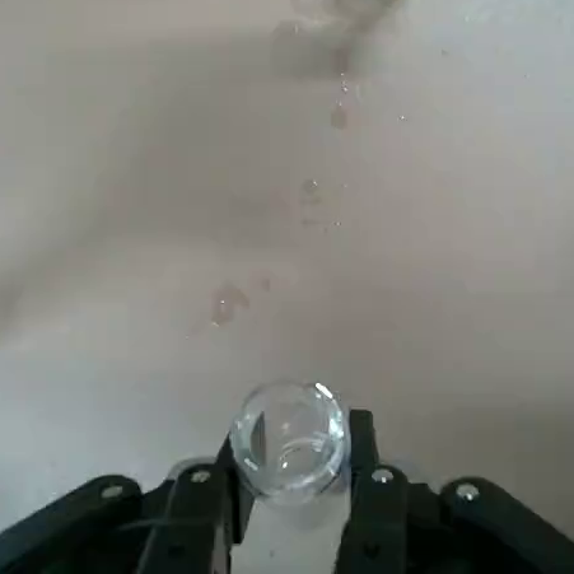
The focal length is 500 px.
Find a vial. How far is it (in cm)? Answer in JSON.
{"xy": [289, 437], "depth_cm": 13.5}
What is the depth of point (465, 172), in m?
0.337
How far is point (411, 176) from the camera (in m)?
0.343
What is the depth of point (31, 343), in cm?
37.5
